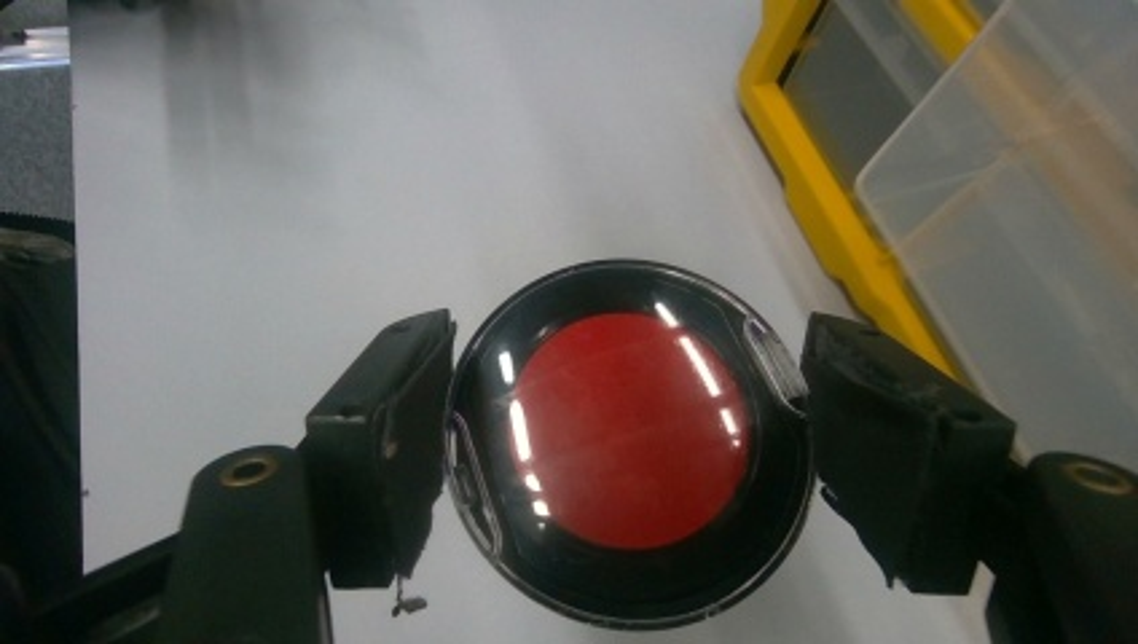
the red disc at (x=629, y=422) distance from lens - 8 centimeters
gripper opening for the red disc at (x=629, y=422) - 3 centimeters
